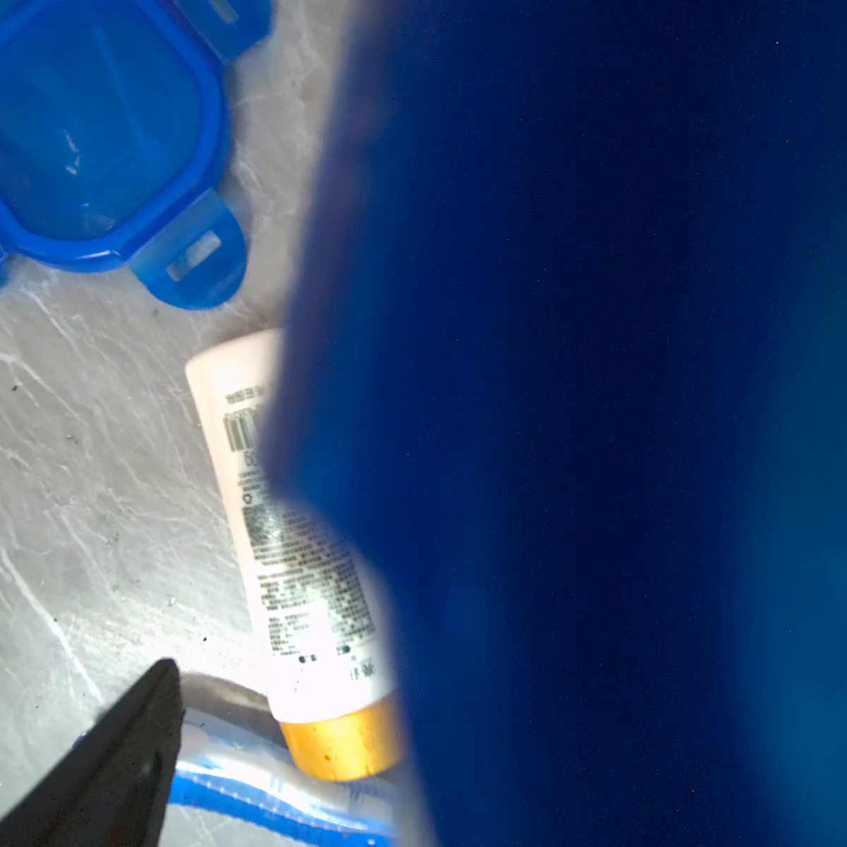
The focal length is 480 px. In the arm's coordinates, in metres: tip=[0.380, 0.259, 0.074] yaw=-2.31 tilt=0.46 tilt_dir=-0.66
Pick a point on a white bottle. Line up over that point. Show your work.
White bottle: pixel (309, 598)
Where the gripper would land: (365, 608)
Gap right in the image: about -0.015 m
Gap up in the image: about 0.003 m
Image right, in the arm's axes = (cos(yaw), sin(yaw)) = (cos(-2.31), sin(-2.31)) = (-0.674, -0.739)
Image up, in the arm's axes = (-sin(yaw), cos(yaw)) = (0.739, -0.674)
Move = gap right * image right + gap up * image up = -0.015 * (-0.674, -0.739) + 0.003 * (0.739, -0.674) = (0.012, 0.009) m
New position = tip + move = (0.380, 0.259) + (0.012, 0.009) = (0.392, 0.268) m
Length of the move = sqrt(0.012^2 + 0.009^2) = 0.015 m
Lined up to begin with (within 0.02 m)? 0.015 < 0.02, so yes
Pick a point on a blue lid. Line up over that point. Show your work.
Blue lid: pixel (87, 130)
Where the gripper would land: (365, 608)
Gap right in the image: about -0.086 m
Gap up in the image: about 0.130 m
Image right, in the arm's axes = (cos(yaw), sin(yaw)) = (cos(-2.31), sin(-2.31)) = (-0.674, -0.739)
Image up, in the arm's axes = (-sin(yaw), cos(yaw)) = (0.739, -0.674)
Move = gap right * image right + gap up * image up = -0.086 * (-0.674, -0.739) + 0.130 * (0.739, -0.674) = (0.154, -0.024) m
New position = tip + move = (0.380, 0.259) + (0.154, -0.024) = (0.534, 0.235) m
Length of the move = sqrt(0.154^2 + (-0.024)^2) = 0.156 m
Lined up to begin with (within 0.02 m)? 0.156 >= 0.02, so no
